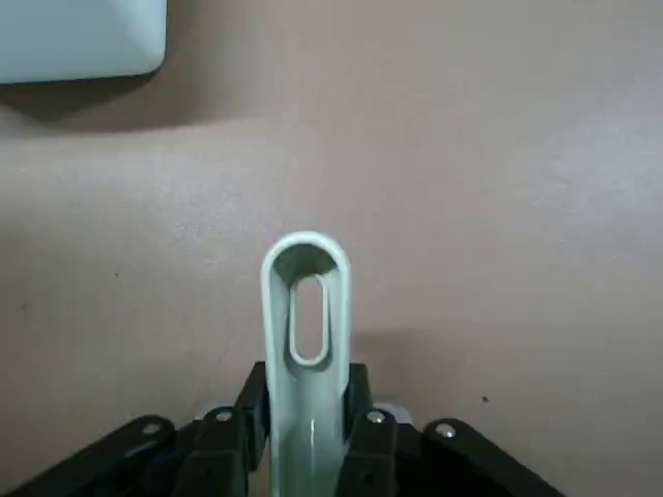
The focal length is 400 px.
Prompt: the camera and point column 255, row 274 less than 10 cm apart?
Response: No

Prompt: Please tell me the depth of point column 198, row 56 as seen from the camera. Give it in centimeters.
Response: 27.3 cm

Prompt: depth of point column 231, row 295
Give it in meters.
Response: 0.241 m

